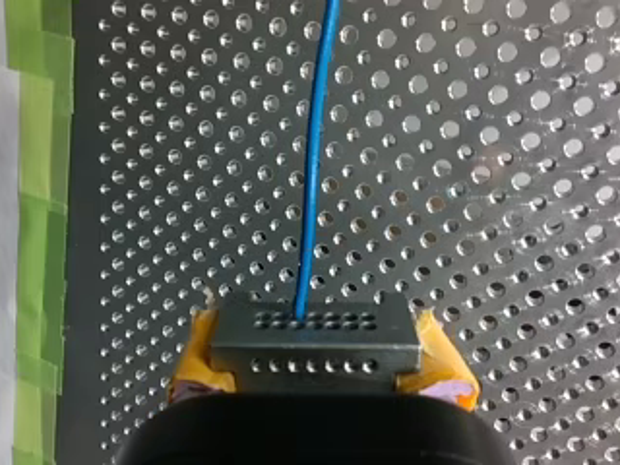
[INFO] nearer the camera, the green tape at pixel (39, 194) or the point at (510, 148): The point at (510, 148)
